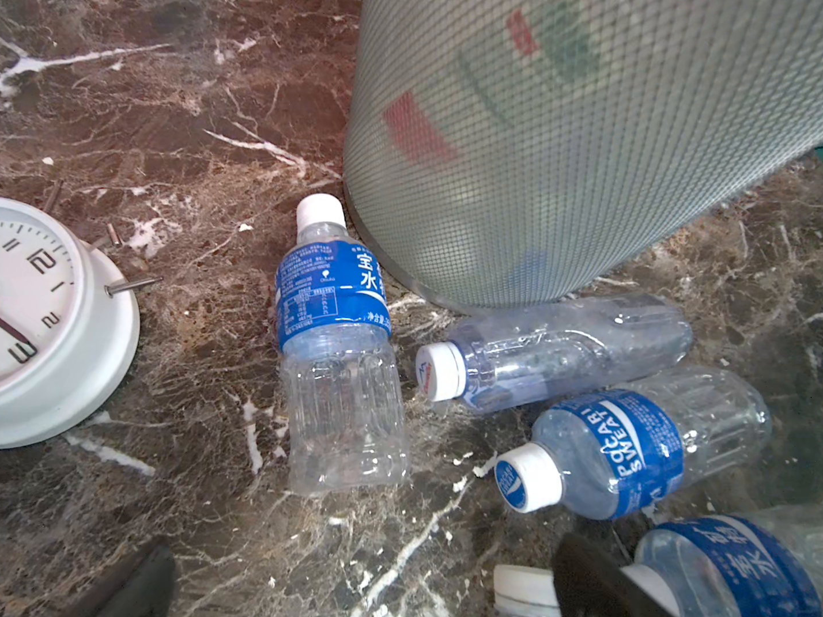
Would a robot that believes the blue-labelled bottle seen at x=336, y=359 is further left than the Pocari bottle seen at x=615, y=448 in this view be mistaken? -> No
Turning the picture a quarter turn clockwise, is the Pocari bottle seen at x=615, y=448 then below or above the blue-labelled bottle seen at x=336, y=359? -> Below
